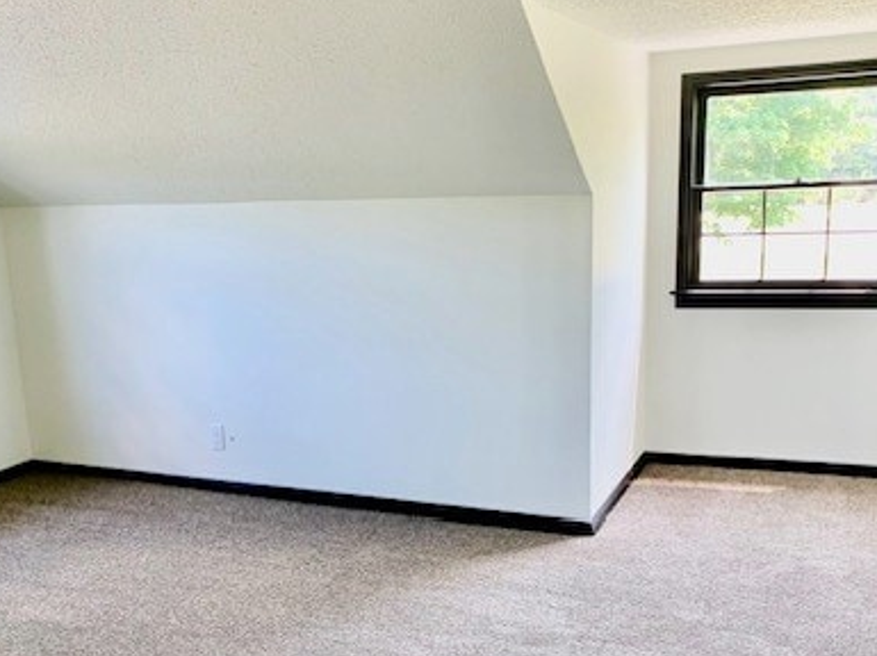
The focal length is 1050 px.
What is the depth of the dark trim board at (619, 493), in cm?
485.9
